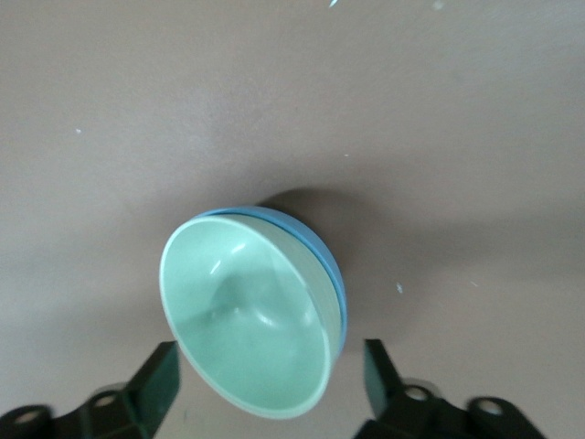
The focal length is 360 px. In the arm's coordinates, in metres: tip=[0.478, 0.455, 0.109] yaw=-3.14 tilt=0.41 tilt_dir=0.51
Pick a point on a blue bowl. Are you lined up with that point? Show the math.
Blue bowl: pixel (332, 274)
Spot straight below the gripper: (331, 258)
Error right in the image ~ 0.012 m
Error up in the image ~ 0.011 m, after correcting for the viewing angle (in raw pixels, the point is below the landing spot)
Image right, in the arm's axes = (cos(yaw), sin(yaw)) = (cos(-3.14), sin(-3.14)) = (-1.000, -0.002)
Image up, in the arm's axes = (-sin(yaw), cos(yaw)) = (0.002, -1.000)
Move = error right * image right + error up * image up = 0.012 * (-1.000, -0.002) + 0.011 * (0.002, -1.000) = (-0.012, -0.011) m
Target = tip + move = (0.478, 0.455) + (-0.012, -0.011) = (0.466, 0.444) m
Distance to move = sqrt((-0.012)**2 + (-0.011)**2) = 0.016 m
Lined up (within 0.02 m)? 0.016 < 0.02, so yes
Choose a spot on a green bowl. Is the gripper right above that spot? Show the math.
Green bowl: pixel (248, 315)
Spot straight below the gripper: (331, 258)
Error right in the image ~ -0.062 m
Error up in the image ~ -0.050 m
Image right, in the arm's axes = (cos(yaw), sin(yaw)) = (cos(-3.14), sin(-3.14)) = (-1.000, -0.002)
Image up, in the arm's axes = (-sin(yaw), cos(yaw)) = (0.002, -1.000)
Move = error right * image right + error up * image up = -0.062 * (-1.000, -0.002) + (-0.050) * (0.002, -1.000) = (0.062, 0.050) m
Target = tip + move = (0.478, 0.455) + (0.062, 0.050) = (0.540, 0.505) m
Distance to move = sqrt(0.062**2 + 0.050**2) = 0.080 m
Lined up (within 0.02 m)? 0.080 >= 0.02, so no
